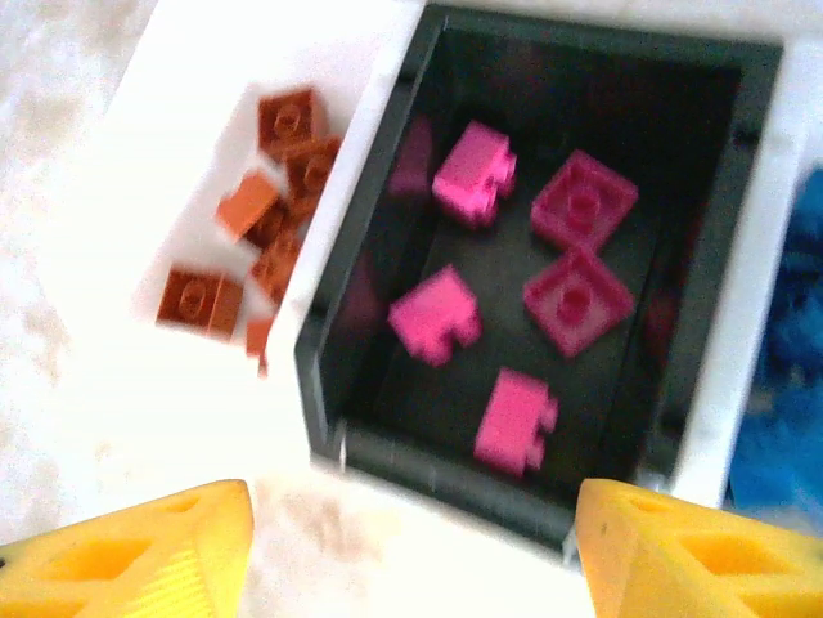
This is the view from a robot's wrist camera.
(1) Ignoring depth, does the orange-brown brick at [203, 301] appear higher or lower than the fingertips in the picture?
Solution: higher
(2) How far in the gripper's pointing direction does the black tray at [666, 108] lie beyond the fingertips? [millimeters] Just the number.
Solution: 128
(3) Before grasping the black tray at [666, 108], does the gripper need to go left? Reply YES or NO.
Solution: NO
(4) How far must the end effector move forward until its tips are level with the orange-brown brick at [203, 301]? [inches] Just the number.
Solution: 6.1
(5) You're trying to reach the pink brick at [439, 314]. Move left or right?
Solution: right
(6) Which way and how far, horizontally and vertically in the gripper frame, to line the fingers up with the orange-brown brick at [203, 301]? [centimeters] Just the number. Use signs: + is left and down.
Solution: [10.1, 2.9]
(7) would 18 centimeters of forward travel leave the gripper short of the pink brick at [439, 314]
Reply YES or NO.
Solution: NO
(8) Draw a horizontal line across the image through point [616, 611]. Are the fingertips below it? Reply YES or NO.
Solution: NO
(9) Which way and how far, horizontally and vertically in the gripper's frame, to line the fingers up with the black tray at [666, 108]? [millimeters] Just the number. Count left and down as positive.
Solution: [-93, -60]
